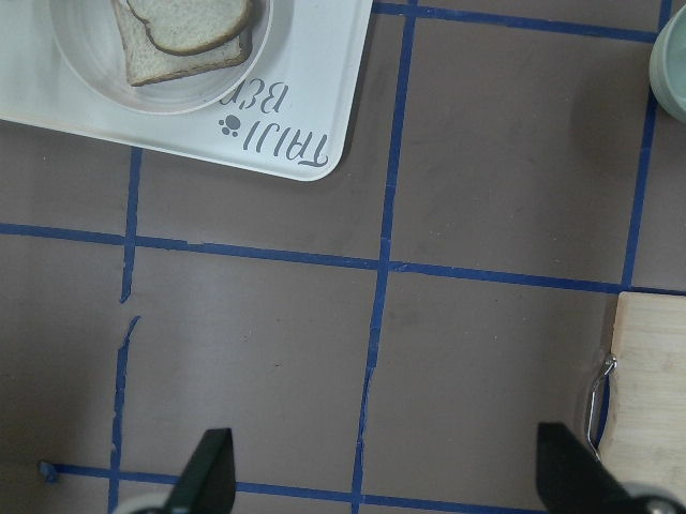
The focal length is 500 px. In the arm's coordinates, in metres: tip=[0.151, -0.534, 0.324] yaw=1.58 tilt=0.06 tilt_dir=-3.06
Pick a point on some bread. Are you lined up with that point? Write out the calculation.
Bread: at (192, 23)
Going straight down, the gripper lands at: (360, 305)
Gap right in the image ≈ -0.146 m
Gap up in the image ≈ 0.260 m
Image right, in the arm's axes = (cos(yaw), sin(yaw)) = (cos(1.58), sin(1.58)) = (-0.009, 1.000)
Image up, in the arm's axes = (-sin(yaw), cos(yaw)) = (-1.000, -0.009)
Move = gap right × image right + gap up × image up = -0.146 × (-0.009, 1.000) + 0.260 × (-1.000, -0.009) = (-0.259, -0.148) m
Target = tip + move = (0.151, -0.534) + (-0.259, -0.148) = (-0.108, -0.682) m
Length of the move = √((-0.259)² + (-0.148)²) = 0.298 m
Lined up (within 0.02 m)? 0.298 ≥ 0.02, so no
